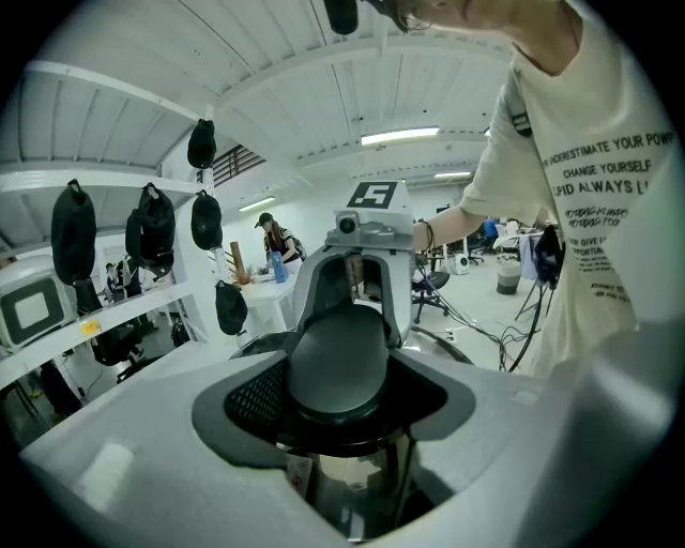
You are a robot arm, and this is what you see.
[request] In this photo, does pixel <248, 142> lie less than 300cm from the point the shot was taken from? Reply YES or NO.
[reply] YES
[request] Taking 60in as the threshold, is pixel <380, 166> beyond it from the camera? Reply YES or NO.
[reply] YES
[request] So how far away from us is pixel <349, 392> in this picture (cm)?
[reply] Roughly 7.5cm from the viewpoint.
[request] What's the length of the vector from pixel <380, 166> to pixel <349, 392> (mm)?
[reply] Estimated: 5090mm.
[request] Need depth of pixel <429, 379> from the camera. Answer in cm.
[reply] Pixel <429, 379> sits about 6.3cm away.
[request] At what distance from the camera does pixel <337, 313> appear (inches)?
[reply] Depth: 4.8in.
